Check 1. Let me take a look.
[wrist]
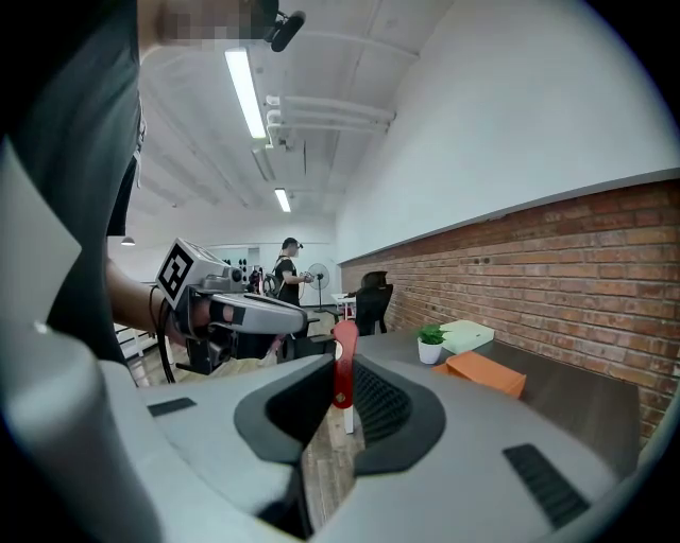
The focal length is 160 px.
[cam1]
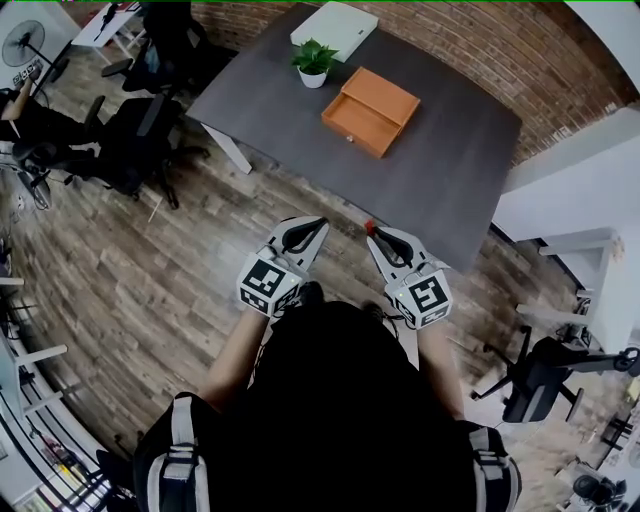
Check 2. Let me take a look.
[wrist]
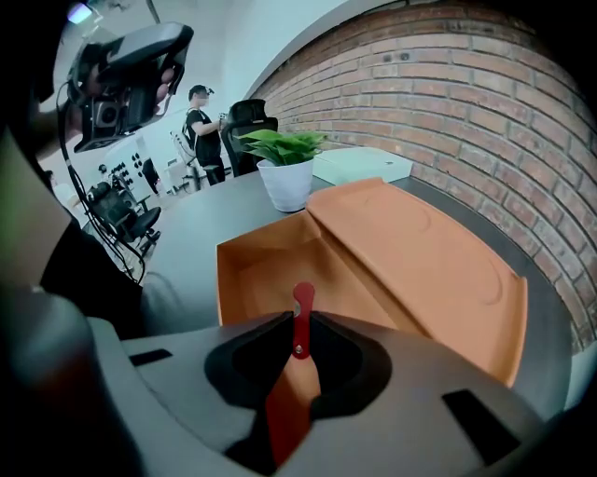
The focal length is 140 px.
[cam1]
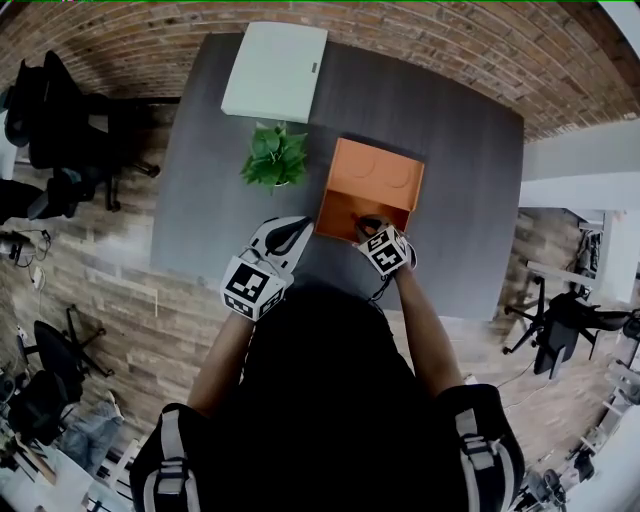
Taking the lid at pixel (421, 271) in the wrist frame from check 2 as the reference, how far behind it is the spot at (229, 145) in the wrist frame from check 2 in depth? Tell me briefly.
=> Approximately 0.73 meters.
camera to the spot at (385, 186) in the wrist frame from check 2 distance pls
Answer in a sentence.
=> I'd say 0.19 meters.
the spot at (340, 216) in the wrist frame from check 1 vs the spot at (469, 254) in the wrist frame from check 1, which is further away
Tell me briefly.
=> the spot at (340, 216) in the wrist frame from check 1
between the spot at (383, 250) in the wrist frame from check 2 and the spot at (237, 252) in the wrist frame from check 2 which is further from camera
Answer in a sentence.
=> The spot at (237, 252) in the wrist frame from check 2 is the more distant one.
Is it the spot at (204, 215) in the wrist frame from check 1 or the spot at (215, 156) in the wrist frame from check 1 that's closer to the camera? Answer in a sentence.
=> The closer one is the spot at (215, 156) in the wrist frame from check 1.
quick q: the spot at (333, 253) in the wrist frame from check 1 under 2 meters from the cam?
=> no
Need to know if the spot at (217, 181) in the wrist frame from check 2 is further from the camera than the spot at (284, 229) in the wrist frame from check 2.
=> yes
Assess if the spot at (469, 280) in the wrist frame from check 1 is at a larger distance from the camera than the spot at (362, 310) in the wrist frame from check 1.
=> no
